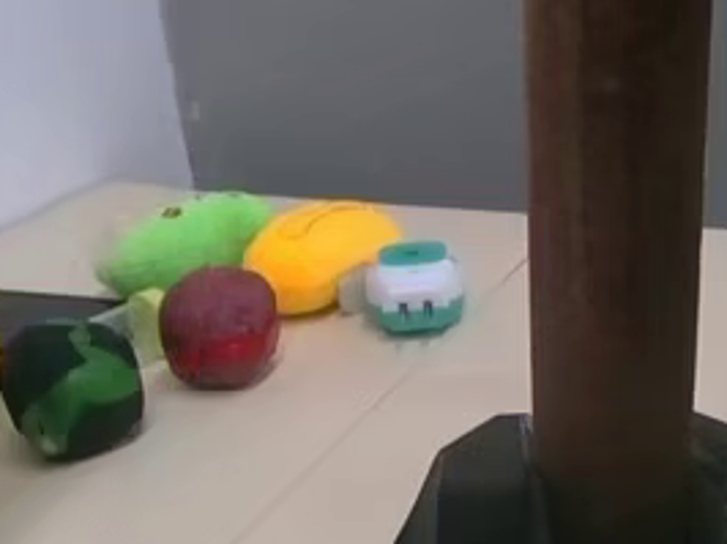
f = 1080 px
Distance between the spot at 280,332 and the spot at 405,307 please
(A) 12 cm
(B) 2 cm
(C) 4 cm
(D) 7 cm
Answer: (D)
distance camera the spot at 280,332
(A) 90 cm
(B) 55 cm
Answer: (B)
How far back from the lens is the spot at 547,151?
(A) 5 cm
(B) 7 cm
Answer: (B)
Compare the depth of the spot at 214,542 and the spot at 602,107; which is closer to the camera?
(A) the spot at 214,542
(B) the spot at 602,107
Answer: (B)
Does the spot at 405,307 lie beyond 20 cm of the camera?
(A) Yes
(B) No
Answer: (A)
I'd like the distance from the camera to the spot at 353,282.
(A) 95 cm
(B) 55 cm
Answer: (B)
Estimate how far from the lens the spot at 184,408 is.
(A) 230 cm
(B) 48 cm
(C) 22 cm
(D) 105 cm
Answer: (B)
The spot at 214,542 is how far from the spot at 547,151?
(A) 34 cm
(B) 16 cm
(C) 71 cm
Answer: (A)
